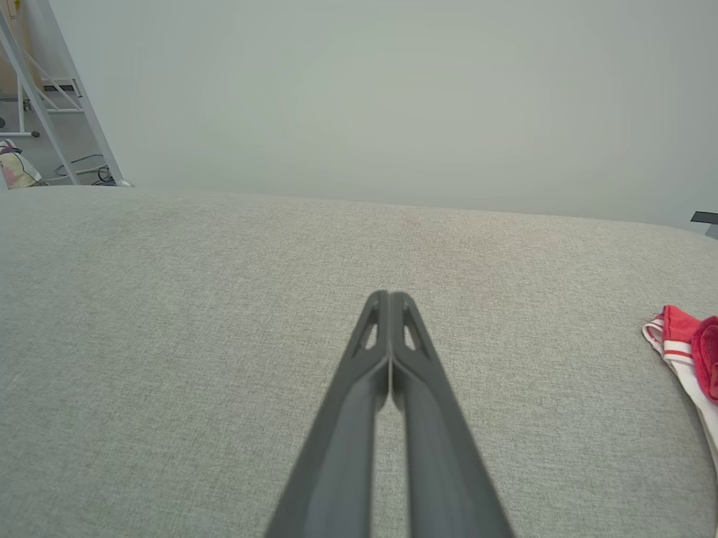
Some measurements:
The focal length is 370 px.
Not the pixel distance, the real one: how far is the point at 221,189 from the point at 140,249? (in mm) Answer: 439 mm
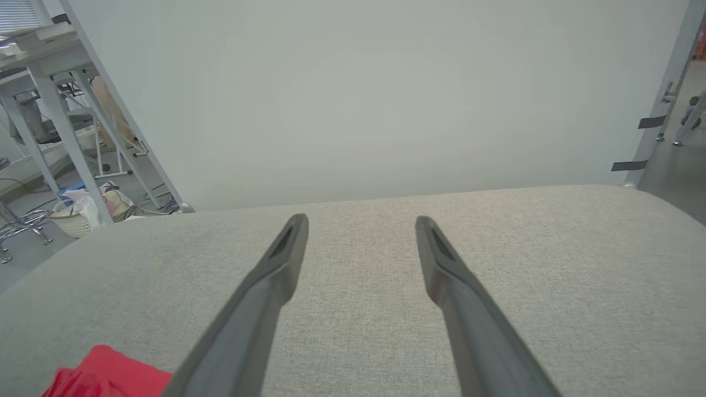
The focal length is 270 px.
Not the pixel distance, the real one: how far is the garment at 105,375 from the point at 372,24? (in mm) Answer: 606 mm
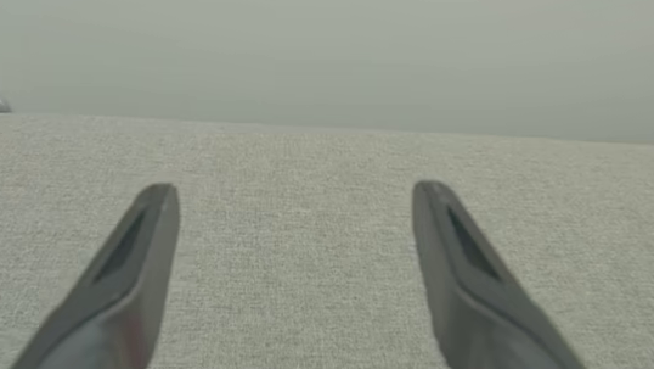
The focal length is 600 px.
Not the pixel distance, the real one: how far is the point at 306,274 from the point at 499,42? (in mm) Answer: 460 mm
